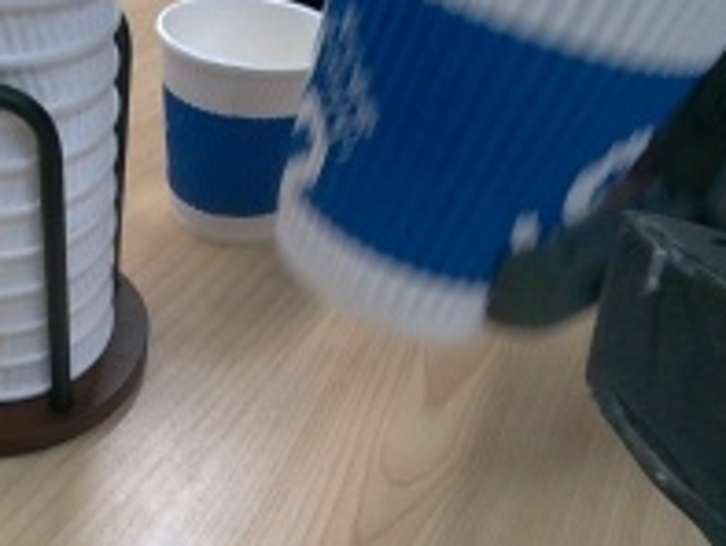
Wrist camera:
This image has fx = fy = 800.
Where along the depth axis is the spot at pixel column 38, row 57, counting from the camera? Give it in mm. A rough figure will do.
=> approx. 187 millimetres
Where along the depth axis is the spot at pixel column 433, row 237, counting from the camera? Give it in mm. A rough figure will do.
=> approx. 162 millimetres
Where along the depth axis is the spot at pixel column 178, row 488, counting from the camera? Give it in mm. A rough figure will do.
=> approx. 256 millimetres
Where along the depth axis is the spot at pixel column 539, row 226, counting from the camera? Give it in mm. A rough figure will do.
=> approx. 160 millimetres
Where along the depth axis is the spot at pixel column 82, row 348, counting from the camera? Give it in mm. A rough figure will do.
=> approx. 261 millimetres
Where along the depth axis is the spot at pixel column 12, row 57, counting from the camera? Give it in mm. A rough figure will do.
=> approx. 183 millimetres
